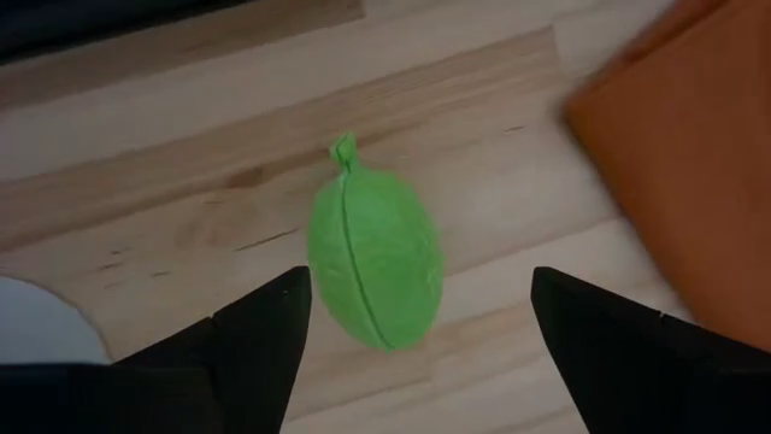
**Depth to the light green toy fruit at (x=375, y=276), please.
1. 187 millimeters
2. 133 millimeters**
2

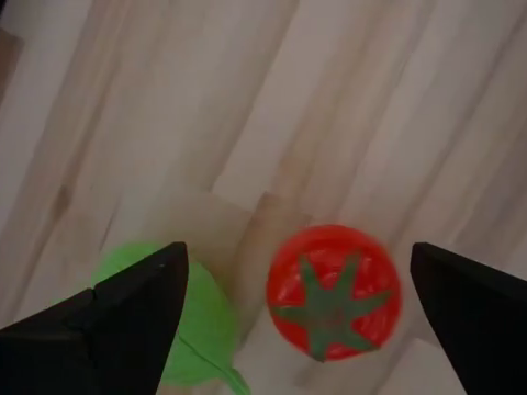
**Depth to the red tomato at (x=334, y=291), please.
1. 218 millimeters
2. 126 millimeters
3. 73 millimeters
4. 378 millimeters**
2

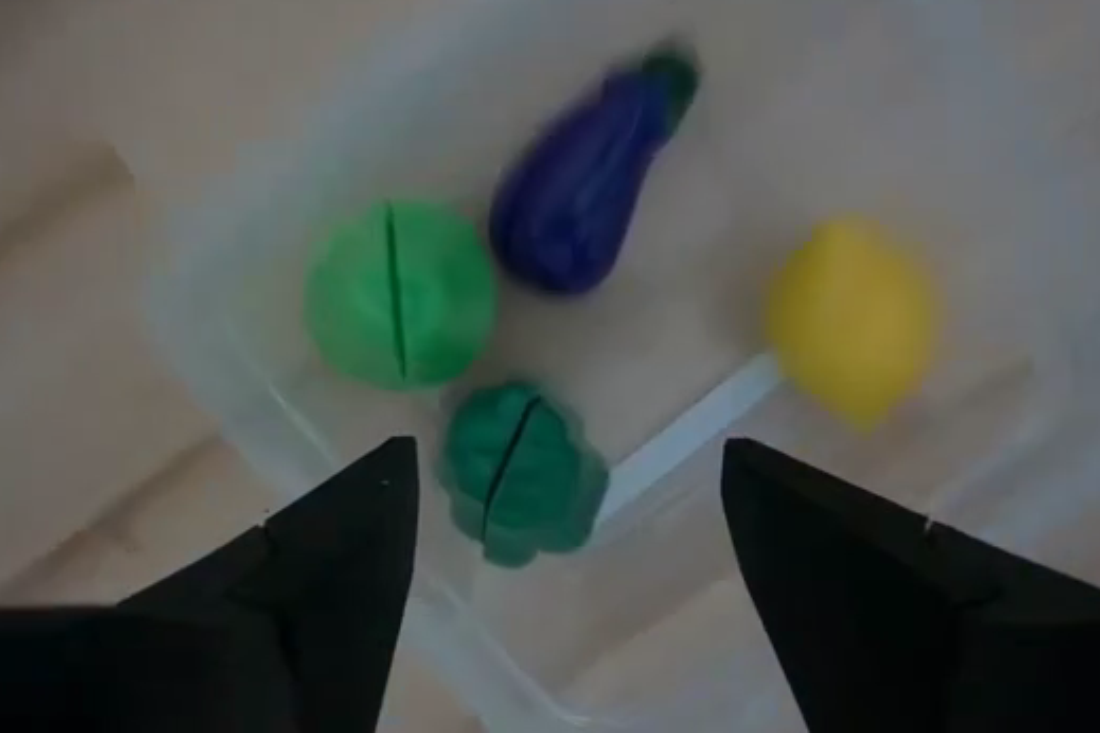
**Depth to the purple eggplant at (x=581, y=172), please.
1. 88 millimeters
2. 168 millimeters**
2

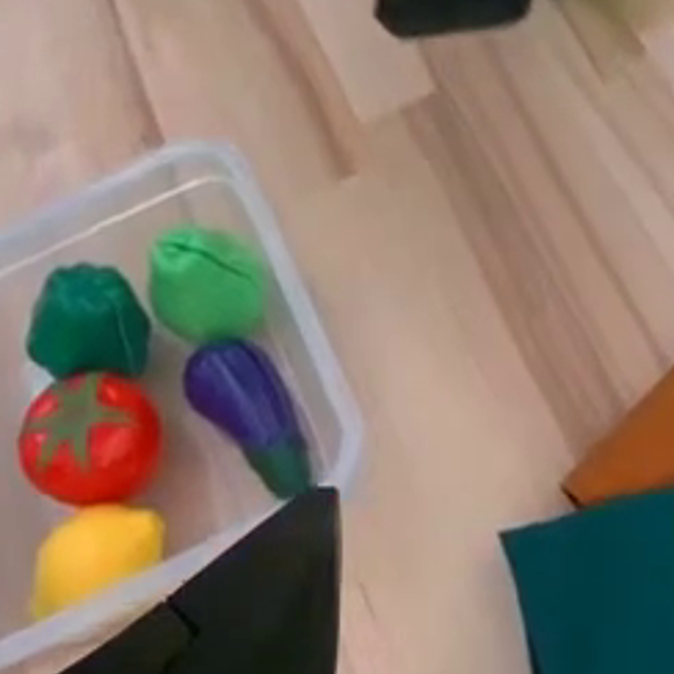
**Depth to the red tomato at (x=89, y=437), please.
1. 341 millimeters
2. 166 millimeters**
1

